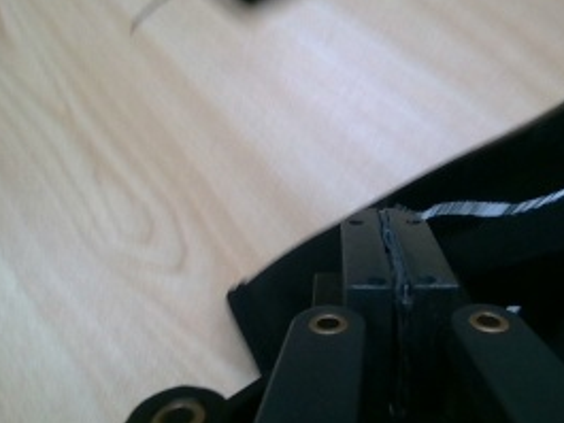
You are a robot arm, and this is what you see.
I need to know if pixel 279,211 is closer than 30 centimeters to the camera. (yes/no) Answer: yes
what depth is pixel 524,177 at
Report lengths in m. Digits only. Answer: 0.114
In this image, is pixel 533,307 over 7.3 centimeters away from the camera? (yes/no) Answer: yes
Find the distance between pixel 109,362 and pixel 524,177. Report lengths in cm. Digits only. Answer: 11.9
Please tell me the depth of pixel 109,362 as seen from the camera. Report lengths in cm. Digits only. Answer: 12.6
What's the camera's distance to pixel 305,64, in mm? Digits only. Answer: 155
